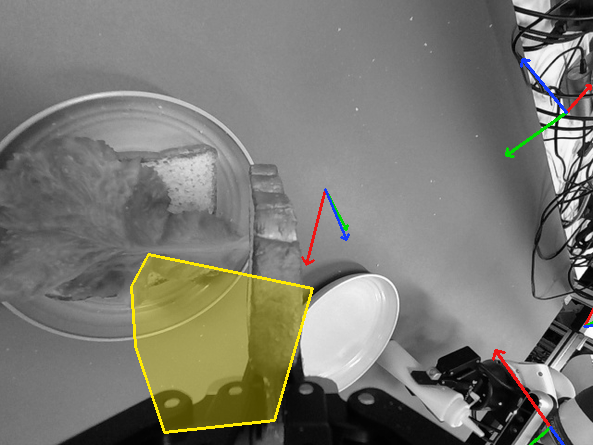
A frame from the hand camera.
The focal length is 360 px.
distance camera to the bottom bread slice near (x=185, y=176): 27.5 cm
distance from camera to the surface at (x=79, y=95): 23.6 cm
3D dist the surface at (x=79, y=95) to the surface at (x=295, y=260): 20.8 cm
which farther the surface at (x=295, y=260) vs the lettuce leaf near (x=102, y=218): the lettuce leaf near (x=102, y=218)
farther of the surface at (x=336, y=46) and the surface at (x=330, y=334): the surface at (x=330, y=334)
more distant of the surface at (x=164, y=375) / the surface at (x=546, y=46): the surface at (x=546, y=46)
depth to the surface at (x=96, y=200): 23.1 cm
